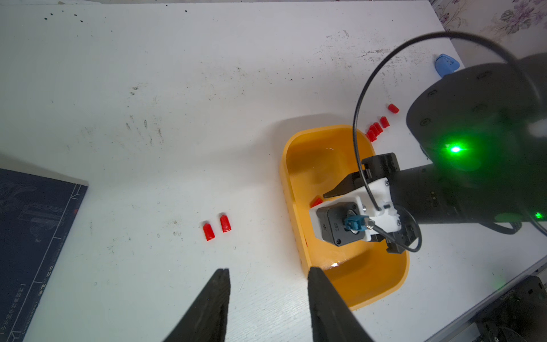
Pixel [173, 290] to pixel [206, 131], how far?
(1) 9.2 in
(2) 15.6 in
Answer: (1) 9.2 in
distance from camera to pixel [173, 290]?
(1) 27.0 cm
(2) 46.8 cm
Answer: (1) 27.0 cm
